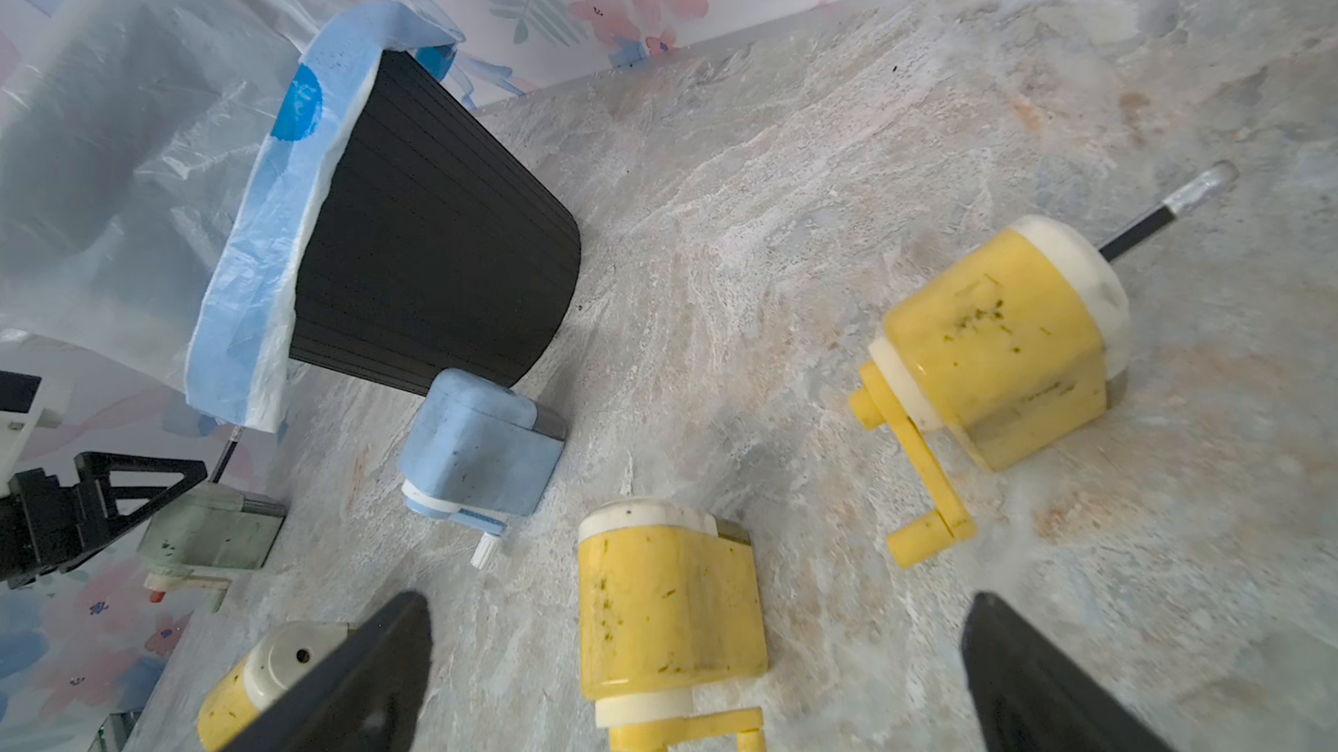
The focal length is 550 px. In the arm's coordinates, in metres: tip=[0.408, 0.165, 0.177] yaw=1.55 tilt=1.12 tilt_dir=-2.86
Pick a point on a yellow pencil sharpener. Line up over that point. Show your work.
Yellow pencil sharpener: at (671, 602)
Going straight down, the gripper lands at: (931, 660)
Gap right in the image ≈ -0.072 m
Gap up in the image ≈ 0.015 m
Image right, in the arm's axes = (cos(yaw), sin(yaw)) = (cos(1.55), sin(1.55)) = (0.021, 1.000)
Image up, in the arm's axes = (-sin(yaw), cos(yaw)) = (-1.000, 0.021)
Move = gap right * image right + gap up * image up = -0.072 * (0.021, 1.000) + 0.015 * (-1.000, 0.021) = (-0.017, -0.072) m
Target = tip + move = (0.408, 0.165) + (-0.017, -0.072) = (0.391, 0.093) m
Length of the move = sqrt((-0.017)^2 + (-0.072)^2) = 0.074 m
Already lined up (within 0.02 m)? 0.074 >= 0.02, so no
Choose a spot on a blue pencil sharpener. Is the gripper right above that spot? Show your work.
Blue pencil sharpener: at (486, 442)
Going straight down, the gripper lands at: (931, 660)
Gap right in the image ≈ -0.213 m
Gap up in the image ≈ 0.102 m
Image right, in the arm's axes = (cos(yaw), sin(yaw)) = (cos(1.55), sin(1.55)) = (0.021, 1.000)
Image up, in the arm's axes = (-sin(yaw), cos(yaw)) = (-1.000, 0.021)
Move = gap right * image right + gap up * image up = -0.213 * (0.021, 1.000) + 0.102 * (-1.000, 0.021) = (-0.106, -0.211) m
Target = tip + move = (0.408, 0.165) + (-0.106, -0.211) = (0.302, -0.046) m
Length of the move = sqrt((-0.106)^2 + (-0.211)^2) = 0.236 m
Lined up (within 0.02 m)? 0.236 >= 0.02, so no
